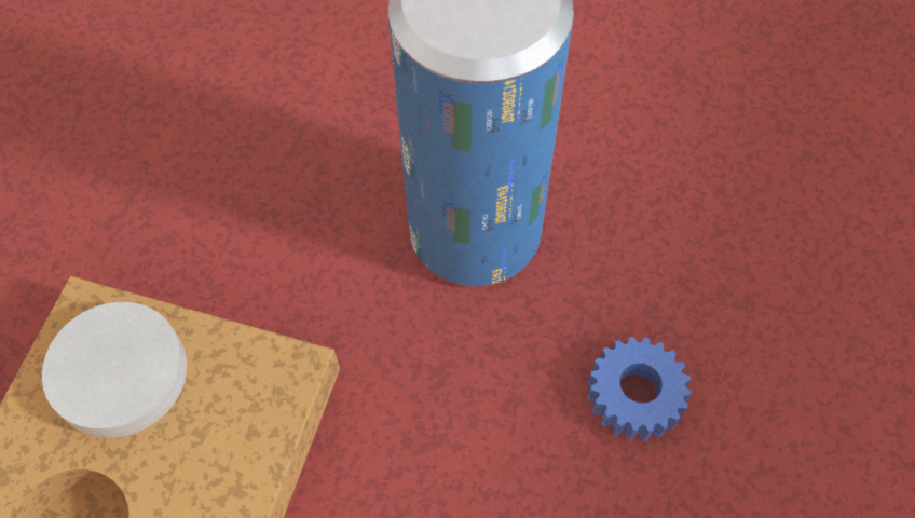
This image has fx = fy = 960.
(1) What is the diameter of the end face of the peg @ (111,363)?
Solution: ~1.8 in.
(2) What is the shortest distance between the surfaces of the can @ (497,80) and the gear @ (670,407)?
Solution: ~1.8 in.
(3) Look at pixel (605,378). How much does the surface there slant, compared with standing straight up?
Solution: ~90 degrees.
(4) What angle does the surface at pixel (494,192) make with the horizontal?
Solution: ~90 degrees.
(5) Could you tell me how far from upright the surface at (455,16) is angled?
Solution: ~90 degrees.
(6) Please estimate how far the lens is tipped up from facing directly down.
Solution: ~28 degrees.
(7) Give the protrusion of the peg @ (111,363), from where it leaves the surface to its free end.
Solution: ~0.4 in.
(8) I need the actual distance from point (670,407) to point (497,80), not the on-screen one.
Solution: ~5.7 in.
